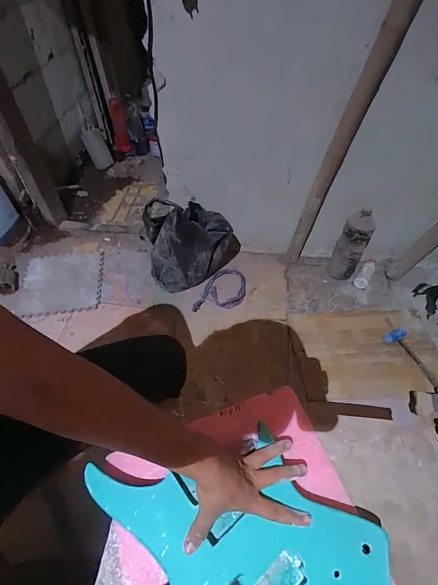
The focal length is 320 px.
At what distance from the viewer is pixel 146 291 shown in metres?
1.228

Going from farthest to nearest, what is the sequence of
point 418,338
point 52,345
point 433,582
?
1. point 418,338
2. point 433,582
3. point 52,345

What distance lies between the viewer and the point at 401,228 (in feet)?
3.868

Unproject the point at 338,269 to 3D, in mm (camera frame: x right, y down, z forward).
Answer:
(457, -90, 1218)

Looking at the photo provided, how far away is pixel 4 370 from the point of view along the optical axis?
27.7 centimetres

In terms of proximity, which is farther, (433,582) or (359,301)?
(359,301)

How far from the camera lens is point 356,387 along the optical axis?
0.990m

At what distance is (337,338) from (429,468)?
0.599 meters

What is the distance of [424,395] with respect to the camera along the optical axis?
898 mm

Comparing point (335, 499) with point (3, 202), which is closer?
point (335, 499)

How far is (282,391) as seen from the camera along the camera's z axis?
57.4 centimetres

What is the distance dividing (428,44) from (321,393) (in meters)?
0.928

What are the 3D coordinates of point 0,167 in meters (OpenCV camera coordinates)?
(-0.802, -0.459, 1.167)

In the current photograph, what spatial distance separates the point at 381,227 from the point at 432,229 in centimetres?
16.5

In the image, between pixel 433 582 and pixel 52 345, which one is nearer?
pixel 52 345

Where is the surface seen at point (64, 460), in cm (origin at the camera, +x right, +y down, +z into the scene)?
(-20.8, 22.6, 42.8)

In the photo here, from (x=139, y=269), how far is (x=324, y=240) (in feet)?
2.502

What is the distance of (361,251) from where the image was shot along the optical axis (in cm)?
112.9

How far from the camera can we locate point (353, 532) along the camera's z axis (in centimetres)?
41.8

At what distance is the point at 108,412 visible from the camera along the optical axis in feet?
1.081

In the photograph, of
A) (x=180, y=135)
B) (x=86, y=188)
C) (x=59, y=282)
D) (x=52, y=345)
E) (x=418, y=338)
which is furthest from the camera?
(x=86, y=188)

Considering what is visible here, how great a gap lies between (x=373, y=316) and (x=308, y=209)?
0.450 meters

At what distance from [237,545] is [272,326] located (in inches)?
30.07
